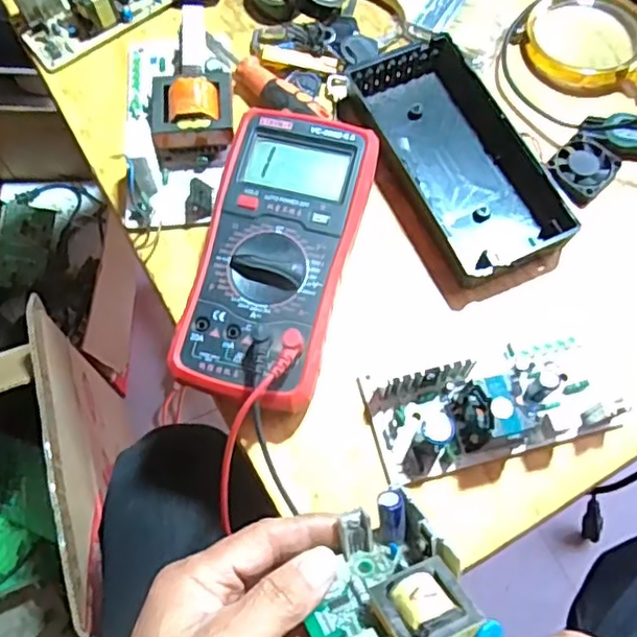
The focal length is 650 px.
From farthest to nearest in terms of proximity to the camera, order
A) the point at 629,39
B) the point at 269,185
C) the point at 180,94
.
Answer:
the point at 629,39 → the point at 180,94 → the point at 269,185

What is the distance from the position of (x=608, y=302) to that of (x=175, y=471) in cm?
31.2

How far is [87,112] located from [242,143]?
149 millimetres

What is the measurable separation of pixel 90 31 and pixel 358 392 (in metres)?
0.35

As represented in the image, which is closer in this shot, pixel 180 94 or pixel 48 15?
pixel 180 94

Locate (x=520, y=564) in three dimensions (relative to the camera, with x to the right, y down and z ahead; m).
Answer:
(0.269, 0.328, 0.861)

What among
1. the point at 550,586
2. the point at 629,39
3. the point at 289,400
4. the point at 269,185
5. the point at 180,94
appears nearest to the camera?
the point at 289,400

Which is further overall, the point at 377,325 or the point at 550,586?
the point at 550,586

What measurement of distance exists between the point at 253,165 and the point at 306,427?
6.54 inches

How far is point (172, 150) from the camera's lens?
1.500ft

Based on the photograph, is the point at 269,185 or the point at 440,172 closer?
the point at 269,185

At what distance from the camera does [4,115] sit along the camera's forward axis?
996 millimetres

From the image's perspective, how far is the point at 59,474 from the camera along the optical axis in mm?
555

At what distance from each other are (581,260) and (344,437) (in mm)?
198

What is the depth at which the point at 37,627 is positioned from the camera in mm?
687

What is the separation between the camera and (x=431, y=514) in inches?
14.74

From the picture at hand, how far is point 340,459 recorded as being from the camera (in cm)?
38.4

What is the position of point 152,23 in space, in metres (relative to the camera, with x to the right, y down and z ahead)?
(-0.131, -0.233, 0.511)

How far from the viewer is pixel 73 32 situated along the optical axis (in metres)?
0.50

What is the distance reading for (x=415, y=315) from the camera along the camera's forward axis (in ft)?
1.37

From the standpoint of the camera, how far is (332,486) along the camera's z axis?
1.241ft

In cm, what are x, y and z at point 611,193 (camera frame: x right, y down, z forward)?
(20.4, -8.7, 44.9)
